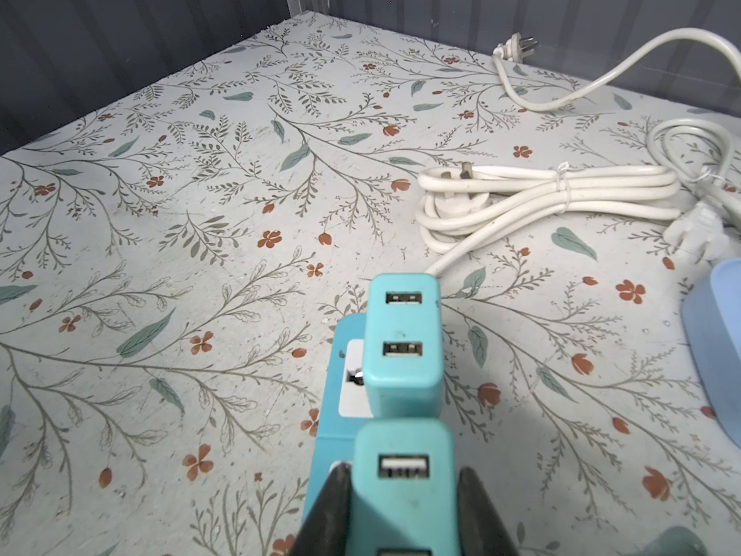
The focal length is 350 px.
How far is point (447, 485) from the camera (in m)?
0.08
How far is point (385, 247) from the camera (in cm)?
24.0
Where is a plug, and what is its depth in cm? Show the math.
Pixel: (404, 552)
Opposite edges: (350, 512), (456, 512)
Span in the image = 456 - 350 = 106 px
Actual span ≈ 2.3 cm
Depth = focal length * actual span / span in the image = 350 * 2.3 / 106 = 7.6 cm
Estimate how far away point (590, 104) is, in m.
0.34
